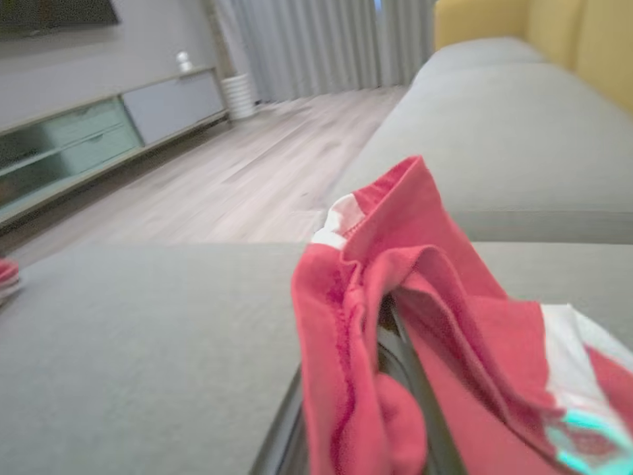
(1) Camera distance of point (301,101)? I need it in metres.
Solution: 3.588
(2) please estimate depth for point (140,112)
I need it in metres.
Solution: 2.248
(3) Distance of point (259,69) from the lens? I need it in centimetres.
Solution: 379.0
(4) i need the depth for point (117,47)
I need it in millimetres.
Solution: 2492
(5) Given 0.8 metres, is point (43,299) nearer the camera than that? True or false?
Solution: true
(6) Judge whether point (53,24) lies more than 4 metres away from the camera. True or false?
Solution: false
